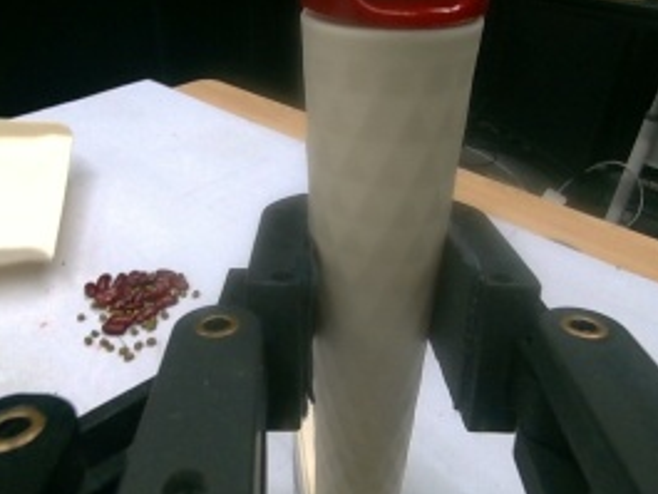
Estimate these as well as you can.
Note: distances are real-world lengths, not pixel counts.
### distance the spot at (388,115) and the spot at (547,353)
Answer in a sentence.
The spot at (388,115) and the spot at (547,353) are 3.7cm apart.

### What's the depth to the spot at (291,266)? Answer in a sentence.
The depth of the spot at (291,266) is 8.0cm.

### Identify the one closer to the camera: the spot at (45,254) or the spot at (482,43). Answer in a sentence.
In the comparison between the spot at (45,254) and the spot at (482,43), the closer to the camera is the spot at (45,254).

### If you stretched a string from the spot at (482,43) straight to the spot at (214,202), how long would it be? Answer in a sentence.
Measured point to point, the spot at (482,43) and the spot at (214,202) are 173.6cm apart.

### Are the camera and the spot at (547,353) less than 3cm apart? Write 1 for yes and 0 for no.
0

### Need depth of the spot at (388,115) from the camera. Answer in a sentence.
The camera depth at the spot at (388,115) is 7.1cm.

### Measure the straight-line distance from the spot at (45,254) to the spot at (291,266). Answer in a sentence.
The spot at (45,254) and the spot at (291,266) are 34.6cm apart.

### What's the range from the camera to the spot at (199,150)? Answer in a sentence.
Seen from the camera, the spot at (199,150) lies at a depth of 53.8cm.

